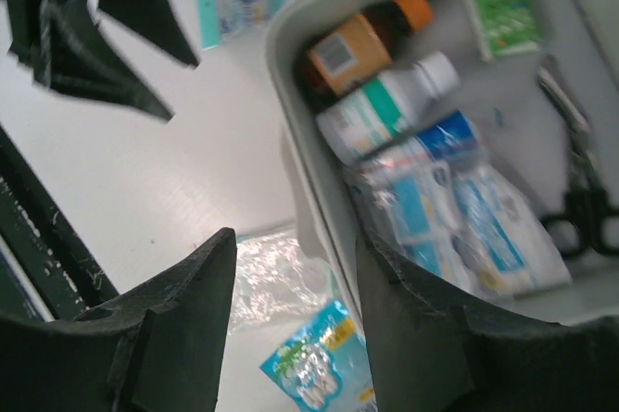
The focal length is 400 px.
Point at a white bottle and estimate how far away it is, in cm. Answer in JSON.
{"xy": [382, 110], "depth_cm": 27.8}
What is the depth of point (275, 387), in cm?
35.5
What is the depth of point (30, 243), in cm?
44.9
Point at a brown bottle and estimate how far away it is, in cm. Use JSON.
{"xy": [355, 51], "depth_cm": 28.5}
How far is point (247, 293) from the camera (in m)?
0.363
